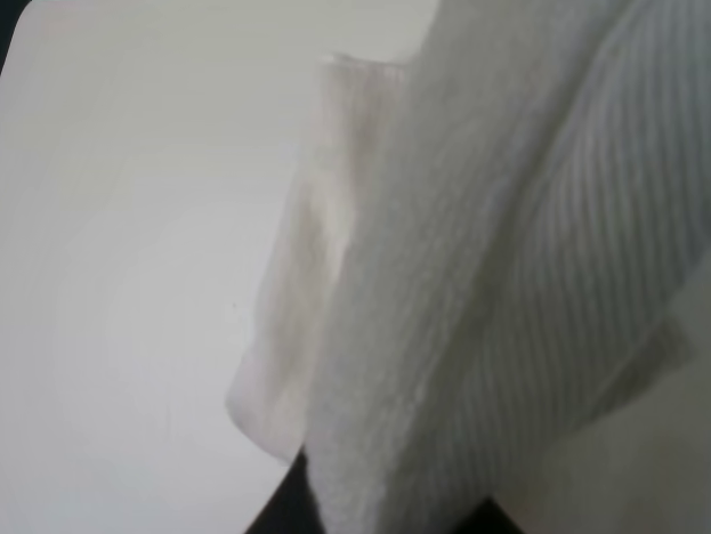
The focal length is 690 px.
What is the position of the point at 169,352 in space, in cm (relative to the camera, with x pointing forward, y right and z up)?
(35.4, -9.4, -4.3)

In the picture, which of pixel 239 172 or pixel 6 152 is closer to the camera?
pixel 239 172

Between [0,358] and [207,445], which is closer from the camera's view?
[207,445]

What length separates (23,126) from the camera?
45.3 centimetres

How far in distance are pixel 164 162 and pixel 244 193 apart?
0.207 ft

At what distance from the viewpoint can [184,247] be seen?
35.5 centimetres

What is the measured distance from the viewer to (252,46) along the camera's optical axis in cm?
34.2

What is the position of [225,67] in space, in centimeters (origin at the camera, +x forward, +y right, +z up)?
(35.2, -6.5, 10.0)

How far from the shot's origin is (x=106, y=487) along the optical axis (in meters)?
0.37

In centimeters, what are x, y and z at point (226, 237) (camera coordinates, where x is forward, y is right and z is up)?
(33.9, -6.3, 1.4)

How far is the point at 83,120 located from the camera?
1.362 feet

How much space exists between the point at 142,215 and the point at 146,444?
12.1 centimetres

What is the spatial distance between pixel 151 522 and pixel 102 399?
7.2cm

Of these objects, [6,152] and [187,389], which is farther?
[6,152]

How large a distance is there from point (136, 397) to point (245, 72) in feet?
0.58

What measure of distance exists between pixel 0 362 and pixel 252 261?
214 millimetres

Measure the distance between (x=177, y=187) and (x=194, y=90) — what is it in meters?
0.05

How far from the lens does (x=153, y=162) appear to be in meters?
0.38

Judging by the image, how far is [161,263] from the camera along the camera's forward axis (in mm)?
364

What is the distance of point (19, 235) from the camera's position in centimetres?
44.0

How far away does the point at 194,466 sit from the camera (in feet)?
1.10
